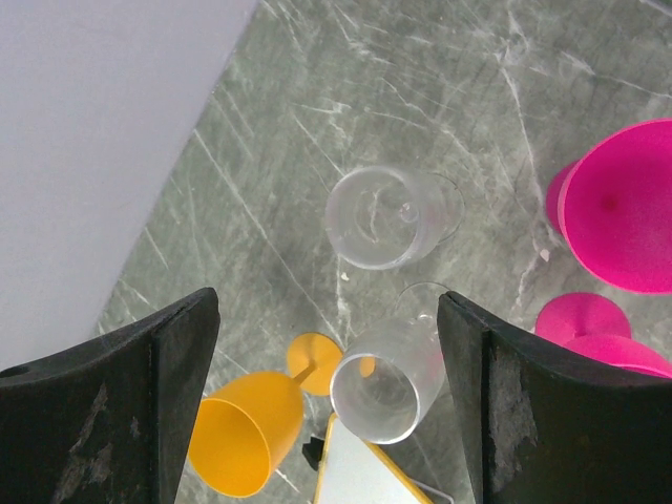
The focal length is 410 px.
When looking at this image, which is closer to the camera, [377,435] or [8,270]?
[377,435]

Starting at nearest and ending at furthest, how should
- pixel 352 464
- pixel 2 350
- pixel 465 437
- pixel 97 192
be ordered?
pixel 465 437 < pixel 352 464 < pixel 97 192 < pixel 2 350

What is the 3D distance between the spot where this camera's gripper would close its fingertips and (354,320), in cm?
29.9

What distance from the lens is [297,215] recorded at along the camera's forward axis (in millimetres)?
451

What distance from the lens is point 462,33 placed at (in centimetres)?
36.4

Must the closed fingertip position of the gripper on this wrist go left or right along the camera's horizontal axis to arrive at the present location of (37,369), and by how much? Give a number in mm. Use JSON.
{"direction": "left", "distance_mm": 52}

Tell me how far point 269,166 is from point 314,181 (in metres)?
0.06

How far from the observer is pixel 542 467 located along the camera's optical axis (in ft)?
0.26

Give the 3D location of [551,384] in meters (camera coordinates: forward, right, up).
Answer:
(0.074, 0.038, -0.025)

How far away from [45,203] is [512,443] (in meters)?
0.46

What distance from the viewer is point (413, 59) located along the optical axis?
383mm

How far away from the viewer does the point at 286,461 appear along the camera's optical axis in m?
0.50

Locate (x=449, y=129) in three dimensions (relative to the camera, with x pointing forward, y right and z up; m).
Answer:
(0.379, 0.098, 0.110)

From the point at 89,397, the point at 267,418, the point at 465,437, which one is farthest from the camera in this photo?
the point at 267,418

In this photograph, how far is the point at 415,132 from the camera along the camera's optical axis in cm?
39.1

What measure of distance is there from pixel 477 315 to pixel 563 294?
29.1 centimetres

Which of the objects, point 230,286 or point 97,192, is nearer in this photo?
point 97,192

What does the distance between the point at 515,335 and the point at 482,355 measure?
0.01 metres

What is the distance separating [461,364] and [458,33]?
1.107 ft

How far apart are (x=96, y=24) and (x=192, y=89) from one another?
0.13m

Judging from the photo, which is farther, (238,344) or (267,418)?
(238,344)

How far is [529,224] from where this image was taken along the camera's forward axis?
364mm

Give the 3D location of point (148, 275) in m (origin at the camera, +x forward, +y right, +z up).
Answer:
(0.547, -0.260, -0.035)

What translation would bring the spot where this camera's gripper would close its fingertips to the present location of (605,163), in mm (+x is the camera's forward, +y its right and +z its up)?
(84, 152, 66)

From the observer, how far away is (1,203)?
359mm

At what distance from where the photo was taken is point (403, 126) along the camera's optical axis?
39.4 cm

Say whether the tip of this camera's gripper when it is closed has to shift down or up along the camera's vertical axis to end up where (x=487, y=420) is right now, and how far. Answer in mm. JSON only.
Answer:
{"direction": "down", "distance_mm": 27}
